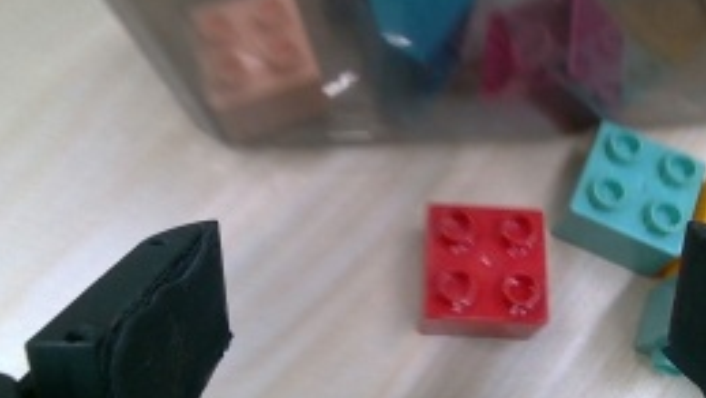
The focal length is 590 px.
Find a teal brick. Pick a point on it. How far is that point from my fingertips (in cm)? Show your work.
Where the fingertips would meet: at (450, 265), depth ≈ 11.4 cm
Teal brick: at (628, 216), depth ≈ 16.1 cm
Forward = object depth − fingertip depth = 16.1 − 11.4 = 4.7 cm
Right of the fingertips ≈ 5.3 cm
Down from the fingertips ≈ -1.0 cm
Distance = √(forward² + right² + down²) = √(4.7² + 5.3² + (-1.0)²) = 7.2 cm
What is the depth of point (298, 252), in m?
0.174
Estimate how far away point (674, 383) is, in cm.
16.3
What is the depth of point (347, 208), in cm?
18.0
